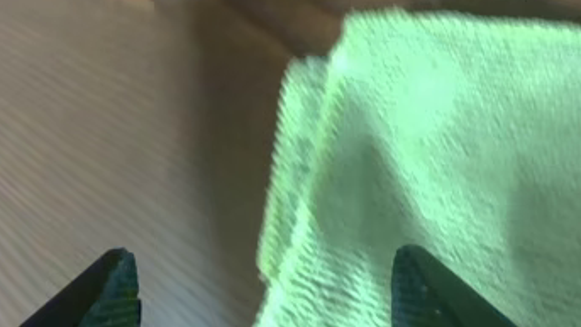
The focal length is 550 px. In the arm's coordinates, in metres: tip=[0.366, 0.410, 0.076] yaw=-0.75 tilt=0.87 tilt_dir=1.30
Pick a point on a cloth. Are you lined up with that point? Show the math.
Cloth: pixel (576, 155)
Spot straight below the gripper: (391, 280)
Error right in the picture: about 0.053 m
Error up in the picture: about 0.032 m
Picture right, in the arm's axes = (cos(yaw), sin(yaw)) = (cos(-0.75), sin(-0.75)) = (0.732, -0.682)
Picture up, in the arm's axes = (-sin(yaw), cos(yaw)) = (0.682, 0.732)
Move = error right * picture right + error up * picture up = 0.053 * (0.732, -0.682) + 0.032 * (0.682, 0.732) = (0.061, -0.013) m
New position = tip + move = (0.366, 0.410) + (0.061, -0.013) = (0.427, 0.397) m
Distance to move = sqrt(0.061^2 + (-0.013)^2) = 0.062 m
Lined up (within 0.02 m)? 0.062 >= 0.02, so no
